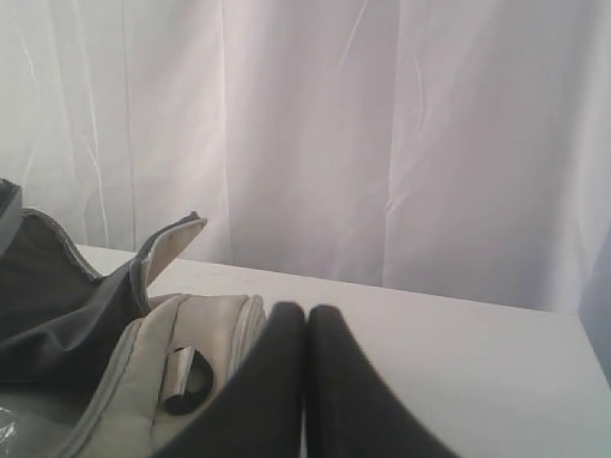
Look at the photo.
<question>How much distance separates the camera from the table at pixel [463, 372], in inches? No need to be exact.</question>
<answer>27</answer>
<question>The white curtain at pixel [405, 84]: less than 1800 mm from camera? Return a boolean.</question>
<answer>true</answer>
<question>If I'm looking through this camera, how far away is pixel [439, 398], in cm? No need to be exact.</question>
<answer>64</answer>
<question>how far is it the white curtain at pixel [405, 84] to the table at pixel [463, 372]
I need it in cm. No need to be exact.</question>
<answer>37</answer>
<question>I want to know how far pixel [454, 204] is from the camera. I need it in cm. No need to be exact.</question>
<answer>83</answer>
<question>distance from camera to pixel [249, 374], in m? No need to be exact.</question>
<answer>0.09</answer>
